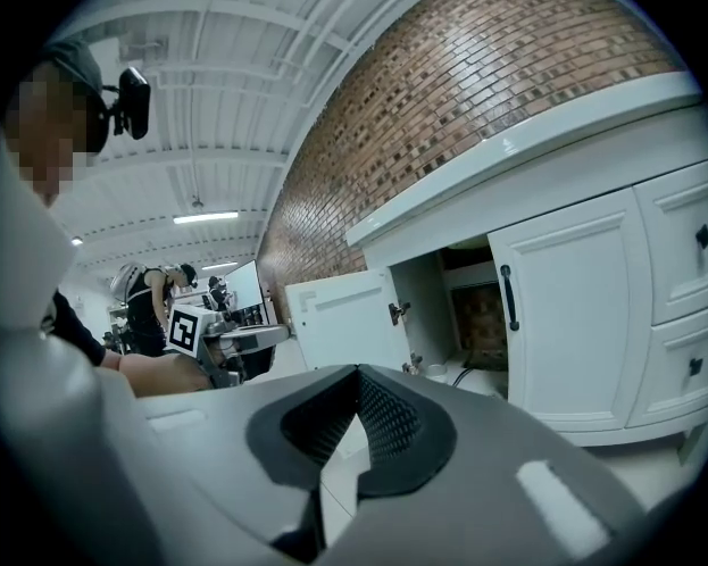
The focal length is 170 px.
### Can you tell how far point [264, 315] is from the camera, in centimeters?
366.4

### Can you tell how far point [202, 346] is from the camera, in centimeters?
19.3

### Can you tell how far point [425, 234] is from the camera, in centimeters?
37.2

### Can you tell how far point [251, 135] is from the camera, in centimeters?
175.2

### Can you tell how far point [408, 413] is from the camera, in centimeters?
6.1

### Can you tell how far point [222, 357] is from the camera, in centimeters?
20.9

